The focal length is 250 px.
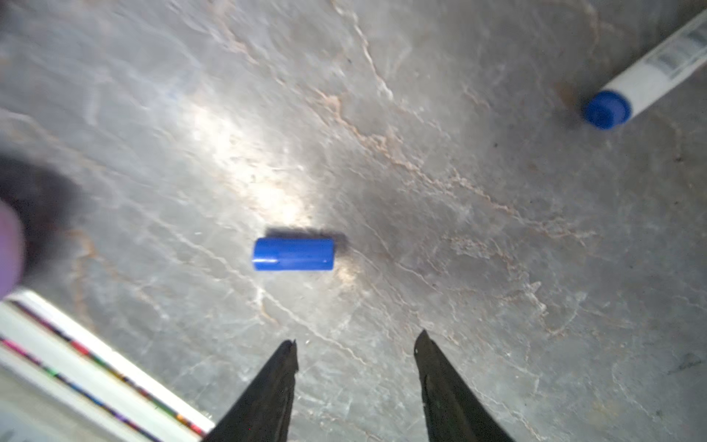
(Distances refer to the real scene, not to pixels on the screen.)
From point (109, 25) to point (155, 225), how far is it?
74 mm

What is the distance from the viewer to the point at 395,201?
0.110 m

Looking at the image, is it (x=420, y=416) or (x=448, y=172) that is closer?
(x=448, y=172)

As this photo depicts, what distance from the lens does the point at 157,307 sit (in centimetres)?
12.9

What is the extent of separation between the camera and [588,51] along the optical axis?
92 mm

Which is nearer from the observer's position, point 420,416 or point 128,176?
point 128,176

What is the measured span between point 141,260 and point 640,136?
22.8 centimetres

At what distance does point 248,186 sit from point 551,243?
0.141 m

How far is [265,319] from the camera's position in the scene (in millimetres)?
131

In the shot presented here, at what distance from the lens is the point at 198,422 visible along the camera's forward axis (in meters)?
0.160

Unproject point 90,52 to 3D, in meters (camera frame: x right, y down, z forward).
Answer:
(-0.102, -0.057, 0.094)

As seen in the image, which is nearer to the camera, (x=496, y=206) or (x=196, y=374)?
(x=496, y=206)

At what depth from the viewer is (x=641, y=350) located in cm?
13.5

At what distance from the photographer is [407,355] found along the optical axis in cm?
13.7

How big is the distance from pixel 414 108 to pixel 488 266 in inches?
3.07

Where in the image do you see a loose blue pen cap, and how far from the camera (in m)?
(293,254), 0.107 m

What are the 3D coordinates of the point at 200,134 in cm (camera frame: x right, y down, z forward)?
(-6.5, -3.0, 10.3)

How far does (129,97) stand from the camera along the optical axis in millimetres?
99
